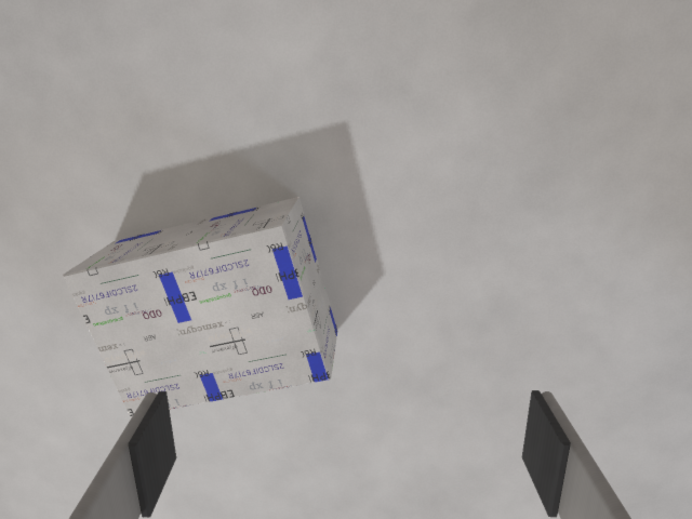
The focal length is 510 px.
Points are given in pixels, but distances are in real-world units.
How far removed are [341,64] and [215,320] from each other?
13.9cm

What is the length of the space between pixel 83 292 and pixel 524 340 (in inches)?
9.36

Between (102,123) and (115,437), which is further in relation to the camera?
(115,437)

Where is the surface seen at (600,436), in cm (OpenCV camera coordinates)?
(15.9, 11.0, 31.6)

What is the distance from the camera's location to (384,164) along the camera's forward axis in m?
0.26

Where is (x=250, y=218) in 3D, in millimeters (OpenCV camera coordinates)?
(-47, -20, 251)

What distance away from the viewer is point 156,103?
260 millimetres

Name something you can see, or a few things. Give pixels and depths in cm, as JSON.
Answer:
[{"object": "box", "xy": [210, 307], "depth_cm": 24.1}]

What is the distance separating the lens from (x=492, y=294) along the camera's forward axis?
28.7cm

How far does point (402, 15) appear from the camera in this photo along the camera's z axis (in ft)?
0.79

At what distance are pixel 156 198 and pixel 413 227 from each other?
14.2 cm

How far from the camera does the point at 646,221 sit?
267 mm

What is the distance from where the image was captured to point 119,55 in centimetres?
25.3

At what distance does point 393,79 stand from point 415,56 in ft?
0.05

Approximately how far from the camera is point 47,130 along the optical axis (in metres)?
0.27

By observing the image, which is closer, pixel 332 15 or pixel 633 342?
pixel 332 15

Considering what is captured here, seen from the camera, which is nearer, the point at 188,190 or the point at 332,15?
the point at 332,15

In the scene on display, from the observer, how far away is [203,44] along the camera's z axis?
249 mm
